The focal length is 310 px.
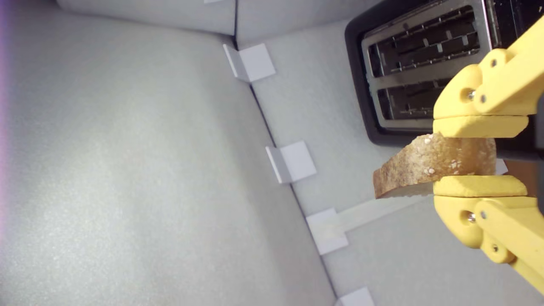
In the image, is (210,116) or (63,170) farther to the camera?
(210,116)

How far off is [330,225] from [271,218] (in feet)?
0.491

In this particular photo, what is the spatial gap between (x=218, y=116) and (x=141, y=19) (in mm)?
204

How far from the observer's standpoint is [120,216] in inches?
14.97

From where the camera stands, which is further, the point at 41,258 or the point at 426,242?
the point at 426,242

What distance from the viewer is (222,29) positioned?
2.089 feet

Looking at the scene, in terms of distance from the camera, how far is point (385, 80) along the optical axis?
0.539m

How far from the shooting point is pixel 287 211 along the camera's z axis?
0.575 metres

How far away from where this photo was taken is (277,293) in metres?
0.466

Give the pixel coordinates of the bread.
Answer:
(429,163)

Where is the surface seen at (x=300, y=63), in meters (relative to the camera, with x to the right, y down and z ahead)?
(0.085, -0.207, 0.700)

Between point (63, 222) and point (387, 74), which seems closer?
point (63, 222)

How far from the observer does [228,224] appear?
0.463 meters

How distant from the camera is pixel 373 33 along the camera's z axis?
53.1 cm

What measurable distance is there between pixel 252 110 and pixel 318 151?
0.530ft

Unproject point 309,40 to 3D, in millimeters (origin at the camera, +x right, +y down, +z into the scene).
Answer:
(106, -262, 712)

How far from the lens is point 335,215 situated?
62.3 centimetres

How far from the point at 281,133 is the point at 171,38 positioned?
0.275 metres
